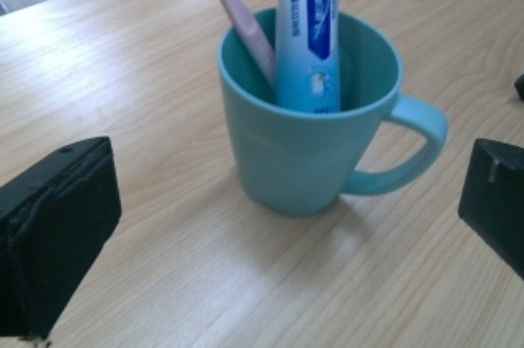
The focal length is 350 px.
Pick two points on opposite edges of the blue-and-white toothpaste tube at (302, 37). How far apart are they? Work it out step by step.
True span ≈ 2.9 cm
Edges: (276, 37), (337, 37)
Apparent span = 337 - 276 = 61 px
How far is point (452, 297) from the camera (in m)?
0.20
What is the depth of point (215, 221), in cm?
22.1
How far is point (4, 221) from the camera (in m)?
0.06
